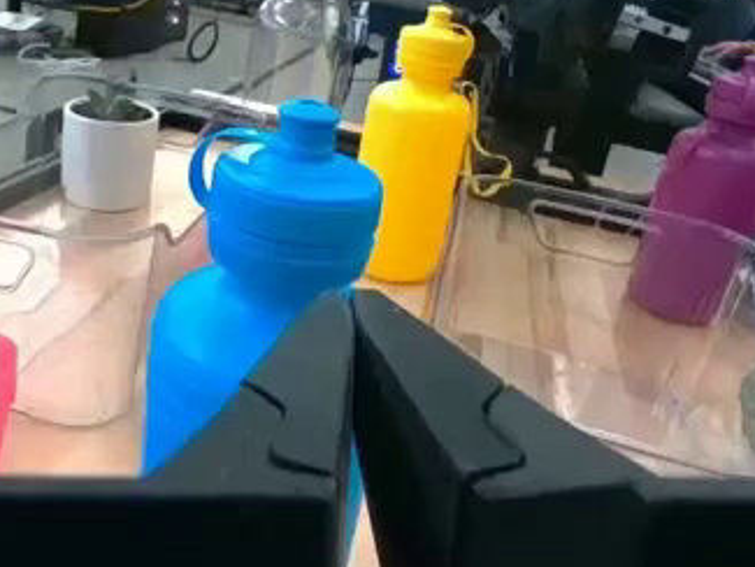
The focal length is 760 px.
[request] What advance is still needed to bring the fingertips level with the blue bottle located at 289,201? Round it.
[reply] I'd say 3 inches.
